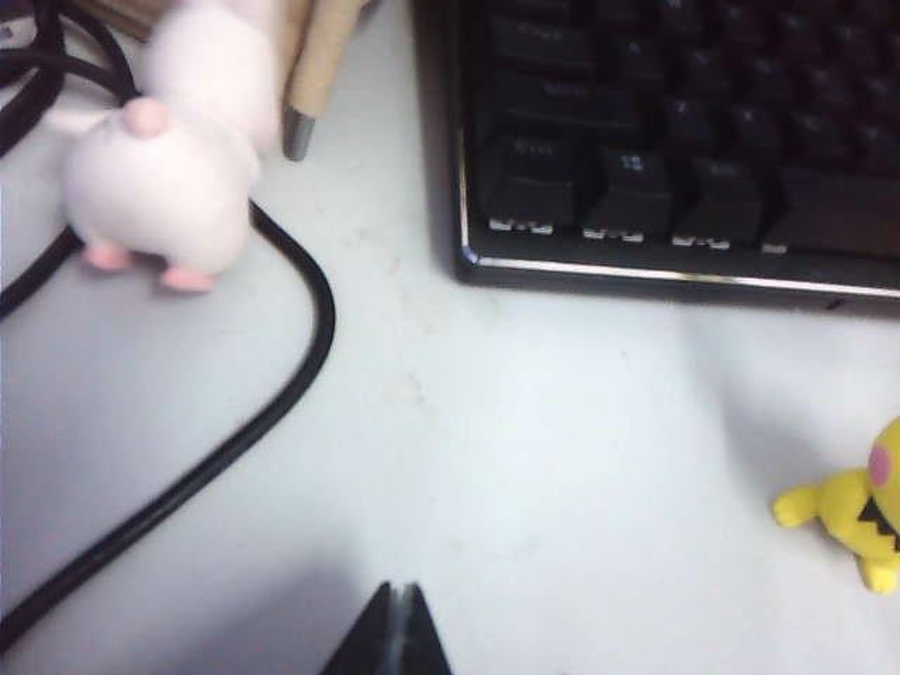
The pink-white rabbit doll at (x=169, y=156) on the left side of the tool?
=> yes
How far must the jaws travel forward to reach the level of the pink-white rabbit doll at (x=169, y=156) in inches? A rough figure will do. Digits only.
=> 2
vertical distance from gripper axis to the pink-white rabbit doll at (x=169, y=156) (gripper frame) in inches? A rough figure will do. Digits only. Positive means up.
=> +2
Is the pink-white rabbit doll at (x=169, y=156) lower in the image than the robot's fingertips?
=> no
